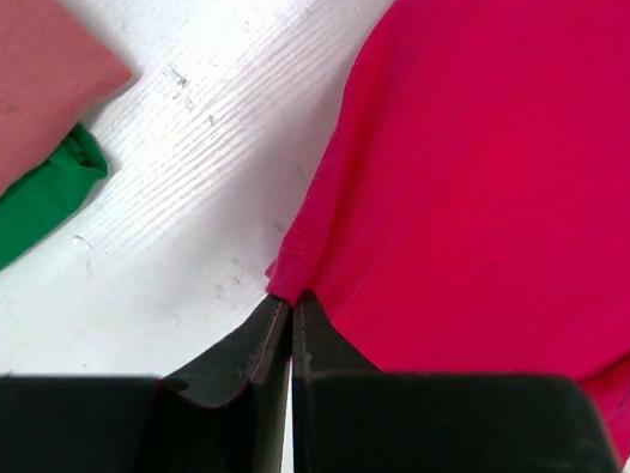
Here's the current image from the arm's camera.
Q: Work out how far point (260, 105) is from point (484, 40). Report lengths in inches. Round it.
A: That's roughly 4in.
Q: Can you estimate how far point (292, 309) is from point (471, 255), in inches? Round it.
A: roughly 7in
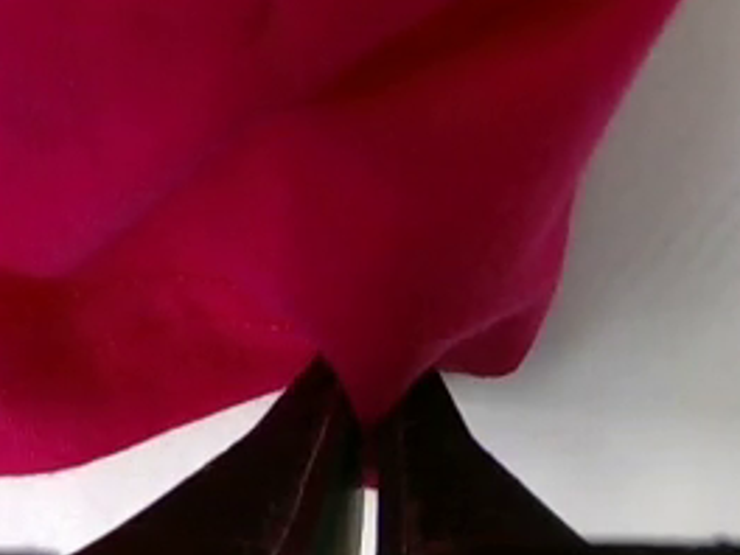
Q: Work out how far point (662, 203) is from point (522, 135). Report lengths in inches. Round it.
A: That's roughly 1in.
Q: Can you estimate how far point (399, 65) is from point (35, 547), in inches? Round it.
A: roughly 5in
